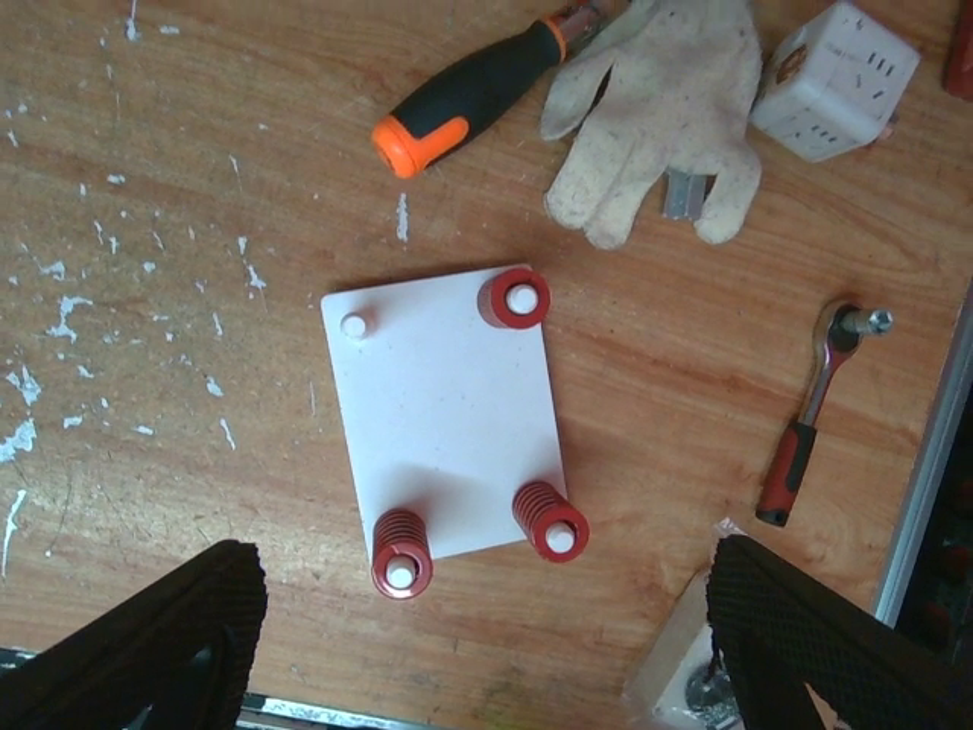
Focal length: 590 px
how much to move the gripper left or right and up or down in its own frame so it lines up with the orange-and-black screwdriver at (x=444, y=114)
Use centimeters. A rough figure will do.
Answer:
left 2 centimeters, up 5 centimeters
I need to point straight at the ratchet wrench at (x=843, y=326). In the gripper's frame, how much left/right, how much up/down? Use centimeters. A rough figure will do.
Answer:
right 22 centimeters, down 7 centimeters
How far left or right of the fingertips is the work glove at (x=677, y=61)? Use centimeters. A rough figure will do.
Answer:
right 10 centimeters
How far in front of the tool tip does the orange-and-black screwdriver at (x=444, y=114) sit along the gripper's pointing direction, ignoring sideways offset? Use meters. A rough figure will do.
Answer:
~0.26 meters
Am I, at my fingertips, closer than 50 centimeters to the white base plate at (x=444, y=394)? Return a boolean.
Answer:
true
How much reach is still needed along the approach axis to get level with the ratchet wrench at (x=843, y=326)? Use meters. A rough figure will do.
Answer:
~0.27 meters
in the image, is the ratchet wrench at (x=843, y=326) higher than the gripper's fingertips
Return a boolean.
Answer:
true
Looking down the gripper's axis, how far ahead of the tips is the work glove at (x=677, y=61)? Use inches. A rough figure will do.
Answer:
~11 inches
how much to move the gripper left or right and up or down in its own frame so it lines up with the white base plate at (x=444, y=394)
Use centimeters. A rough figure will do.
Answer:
left 3 centimeters, down 10 centimeters
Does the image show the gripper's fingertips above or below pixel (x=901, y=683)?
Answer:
above
